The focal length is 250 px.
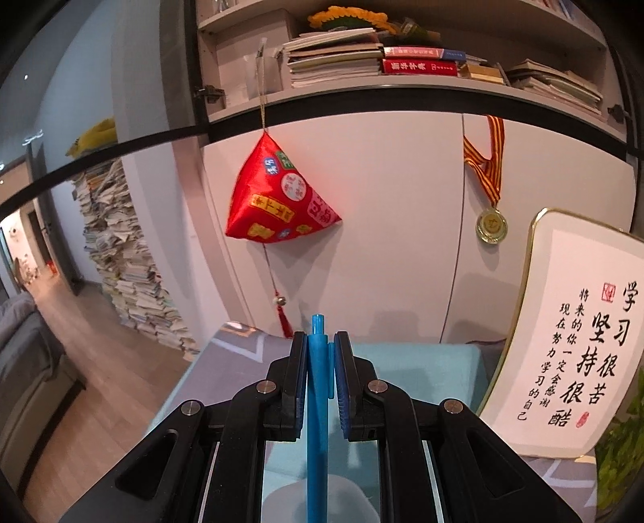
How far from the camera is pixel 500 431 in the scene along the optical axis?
16.0cm

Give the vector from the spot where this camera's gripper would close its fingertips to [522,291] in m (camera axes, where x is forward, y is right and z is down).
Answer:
(0.026, 0.167, -0.023)

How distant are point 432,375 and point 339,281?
30.7cm

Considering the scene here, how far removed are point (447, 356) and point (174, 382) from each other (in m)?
1.092

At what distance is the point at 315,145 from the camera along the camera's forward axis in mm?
395

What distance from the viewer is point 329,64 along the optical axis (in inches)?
13.81

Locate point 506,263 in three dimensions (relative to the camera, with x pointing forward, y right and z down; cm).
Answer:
(40.2, 38.1, -2.3)

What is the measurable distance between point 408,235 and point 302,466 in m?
0.405

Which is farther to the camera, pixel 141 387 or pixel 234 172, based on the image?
pixel 141 387

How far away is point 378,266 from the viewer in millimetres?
495

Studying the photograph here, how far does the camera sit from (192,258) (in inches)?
21.54

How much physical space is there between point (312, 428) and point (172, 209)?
554 mm

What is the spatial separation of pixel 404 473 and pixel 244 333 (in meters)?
0.380

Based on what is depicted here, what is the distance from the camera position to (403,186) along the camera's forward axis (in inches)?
15.48

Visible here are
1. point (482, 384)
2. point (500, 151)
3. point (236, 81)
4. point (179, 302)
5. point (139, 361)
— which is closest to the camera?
point (482, 384)

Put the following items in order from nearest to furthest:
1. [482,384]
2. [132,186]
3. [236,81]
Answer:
[482,384] → [236,81] → [132,186]

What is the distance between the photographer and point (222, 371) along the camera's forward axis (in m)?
0.324

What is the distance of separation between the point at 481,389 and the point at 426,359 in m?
0.090

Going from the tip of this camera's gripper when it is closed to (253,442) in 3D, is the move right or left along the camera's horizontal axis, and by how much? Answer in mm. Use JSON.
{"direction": "left", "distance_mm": 19}

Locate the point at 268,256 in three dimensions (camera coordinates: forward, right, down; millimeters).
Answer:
(558, -118, -42)

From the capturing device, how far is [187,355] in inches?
39.93

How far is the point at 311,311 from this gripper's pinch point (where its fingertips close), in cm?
49.1

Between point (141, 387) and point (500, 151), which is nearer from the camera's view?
point (500, 151)

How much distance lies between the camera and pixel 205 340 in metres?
0.742

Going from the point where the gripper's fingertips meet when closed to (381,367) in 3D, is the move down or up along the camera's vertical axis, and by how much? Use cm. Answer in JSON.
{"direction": "down", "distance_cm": 8.5}

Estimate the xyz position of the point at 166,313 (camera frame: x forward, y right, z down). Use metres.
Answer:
(0.920, -0.669, 0.169)

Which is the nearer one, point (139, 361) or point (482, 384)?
point (482, 384)
